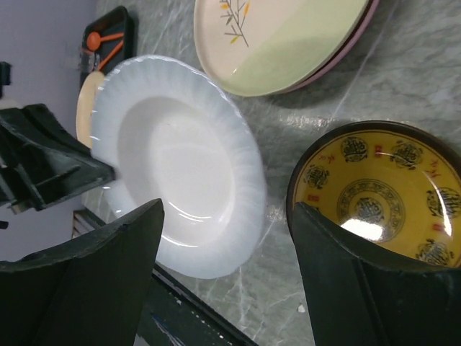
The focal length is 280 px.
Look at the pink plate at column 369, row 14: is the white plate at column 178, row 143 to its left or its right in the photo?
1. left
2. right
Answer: 1.
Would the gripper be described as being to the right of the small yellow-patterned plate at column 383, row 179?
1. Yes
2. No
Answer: 2.
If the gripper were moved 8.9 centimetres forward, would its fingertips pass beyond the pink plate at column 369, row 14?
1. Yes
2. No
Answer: 2.
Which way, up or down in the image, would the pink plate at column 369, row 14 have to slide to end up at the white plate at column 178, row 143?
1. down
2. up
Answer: 1.
